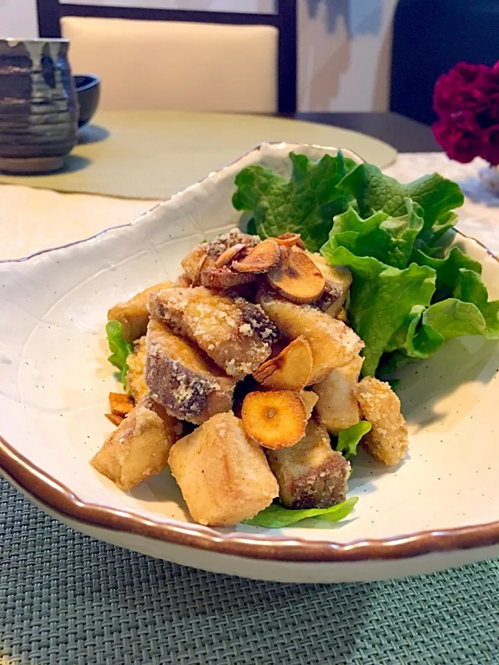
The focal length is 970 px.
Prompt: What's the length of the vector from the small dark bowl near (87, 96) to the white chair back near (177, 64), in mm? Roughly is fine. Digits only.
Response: 454

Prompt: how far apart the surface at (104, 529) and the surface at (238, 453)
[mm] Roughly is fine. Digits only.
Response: 98

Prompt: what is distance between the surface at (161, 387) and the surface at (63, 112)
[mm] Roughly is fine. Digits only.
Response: 441

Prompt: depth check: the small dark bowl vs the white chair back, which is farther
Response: white chair back

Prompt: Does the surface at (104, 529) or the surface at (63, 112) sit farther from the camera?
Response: surface at (63, 112)

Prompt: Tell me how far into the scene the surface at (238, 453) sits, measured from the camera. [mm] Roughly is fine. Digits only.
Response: 609

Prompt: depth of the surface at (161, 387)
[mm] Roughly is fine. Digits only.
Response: 627

